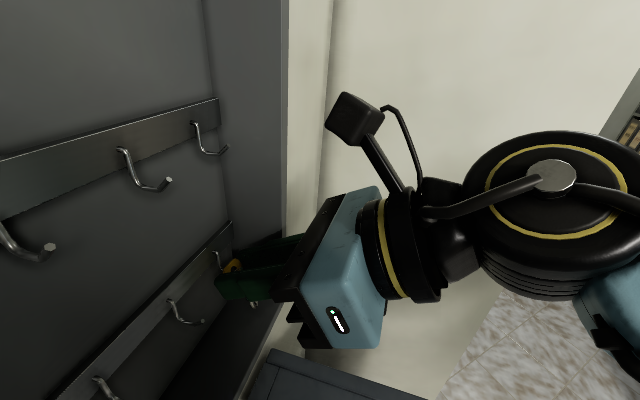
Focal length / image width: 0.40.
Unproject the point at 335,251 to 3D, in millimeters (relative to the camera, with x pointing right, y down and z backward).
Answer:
(9, 29, -152)

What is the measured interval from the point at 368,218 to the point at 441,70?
0.47 meters

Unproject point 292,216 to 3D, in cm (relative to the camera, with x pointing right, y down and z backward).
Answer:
(-5.2, 3.2, -52.0)

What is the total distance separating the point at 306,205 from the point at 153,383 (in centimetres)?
43.7

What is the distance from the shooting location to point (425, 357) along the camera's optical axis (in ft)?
2.93

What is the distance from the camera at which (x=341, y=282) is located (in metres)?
0.13

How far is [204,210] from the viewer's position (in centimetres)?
21.7

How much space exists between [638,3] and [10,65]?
68.4 cm

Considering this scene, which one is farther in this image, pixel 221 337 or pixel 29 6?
pixel 221 337

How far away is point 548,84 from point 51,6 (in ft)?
2.05

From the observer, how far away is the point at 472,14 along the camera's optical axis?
1.475ft

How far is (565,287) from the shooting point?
121 millimetres

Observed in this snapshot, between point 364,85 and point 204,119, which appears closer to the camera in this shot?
point 204,119

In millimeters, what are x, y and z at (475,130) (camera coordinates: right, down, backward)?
(303, -136, -531)

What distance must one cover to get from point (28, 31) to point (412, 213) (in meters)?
0.17

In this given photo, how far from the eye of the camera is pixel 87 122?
120mm

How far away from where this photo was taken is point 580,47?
1.421 ft

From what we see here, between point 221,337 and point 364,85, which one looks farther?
point 364,85

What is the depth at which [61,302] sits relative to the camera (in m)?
0.12

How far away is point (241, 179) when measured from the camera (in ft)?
0.75

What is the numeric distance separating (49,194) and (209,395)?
0.623 feet

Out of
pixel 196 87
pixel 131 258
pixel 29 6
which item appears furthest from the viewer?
pixel 196 87

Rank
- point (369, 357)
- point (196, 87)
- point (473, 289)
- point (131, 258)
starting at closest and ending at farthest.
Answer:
1. point (131, 258)
2. point (196, 87)
3. point (473, 289)
4. point (369, 357)
